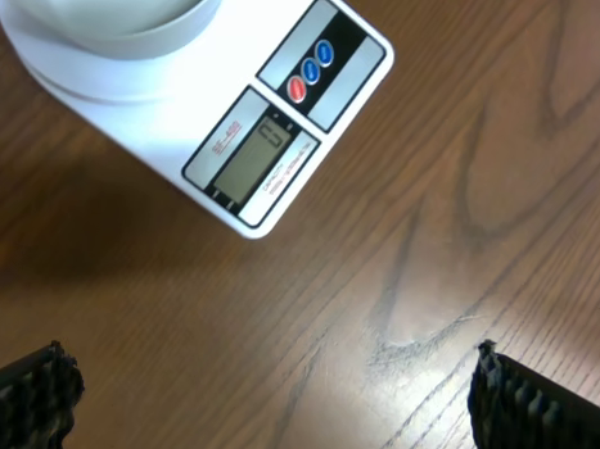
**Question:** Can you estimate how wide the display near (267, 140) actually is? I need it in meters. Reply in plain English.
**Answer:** A gripper closing on the display near (267, 140) needs an opening of about 0.019 meters.

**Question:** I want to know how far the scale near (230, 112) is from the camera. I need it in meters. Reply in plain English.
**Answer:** The scale near (230, 112) sits 0.244 meters from the camera.

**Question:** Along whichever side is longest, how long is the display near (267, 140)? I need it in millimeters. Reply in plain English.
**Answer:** Lengthwise, the display near (267, 140) comes in at around 51 millimeters.

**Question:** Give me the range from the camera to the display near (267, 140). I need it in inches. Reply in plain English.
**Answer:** From the lens, the display near (267, 140) is about 9.8 inches away.

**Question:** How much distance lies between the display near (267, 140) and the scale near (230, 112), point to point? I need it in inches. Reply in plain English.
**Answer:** The scale near (230, 112) lies at a distance from the display near (267, 140) of about 1.1 inches.

